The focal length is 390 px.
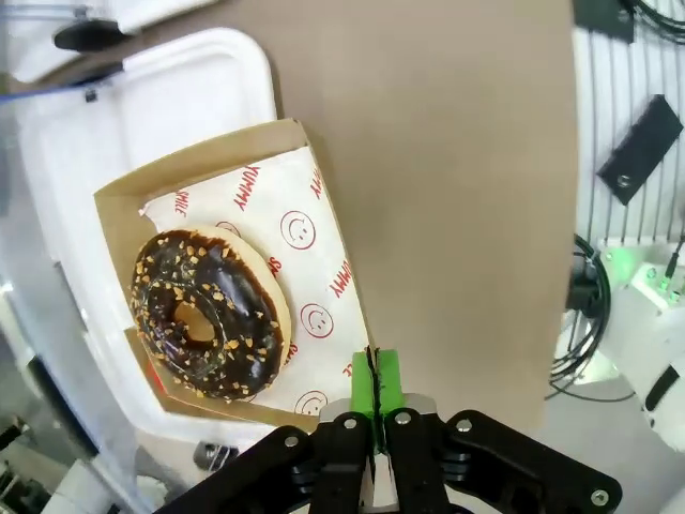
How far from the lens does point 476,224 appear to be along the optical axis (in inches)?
12.29

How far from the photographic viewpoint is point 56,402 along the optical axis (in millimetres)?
198

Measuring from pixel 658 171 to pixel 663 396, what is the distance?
0.952 ft

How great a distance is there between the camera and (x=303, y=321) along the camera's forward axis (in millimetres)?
172

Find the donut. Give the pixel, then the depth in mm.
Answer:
[208, 316], 166 mm

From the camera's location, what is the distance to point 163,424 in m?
0.465

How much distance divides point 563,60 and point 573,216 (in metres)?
0.134

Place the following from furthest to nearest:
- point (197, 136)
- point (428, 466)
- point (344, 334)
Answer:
1. point (197, 136)
2. point (344, 334)
3. point (428, 466)

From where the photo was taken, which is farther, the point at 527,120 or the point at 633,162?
the point at 633,162

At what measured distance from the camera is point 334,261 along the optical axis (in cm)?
15.5

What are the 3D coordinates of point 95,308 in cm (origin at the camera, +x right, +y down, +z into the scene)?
(-30.0, 5.7, 40.7)

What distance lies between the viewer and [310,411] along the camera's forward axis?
7.38 inches

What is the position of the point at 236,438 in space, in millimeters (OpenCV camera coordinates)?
(-131, 219, 438)

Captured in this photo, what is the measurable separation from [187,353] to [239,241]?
62mm

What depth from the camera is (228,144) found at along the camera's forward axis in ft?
0.479

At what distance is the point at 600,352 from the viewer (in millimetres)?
488

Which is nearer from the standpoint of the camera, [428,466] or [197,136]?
[428,466]

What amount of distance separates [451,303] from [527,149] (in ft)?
0.503
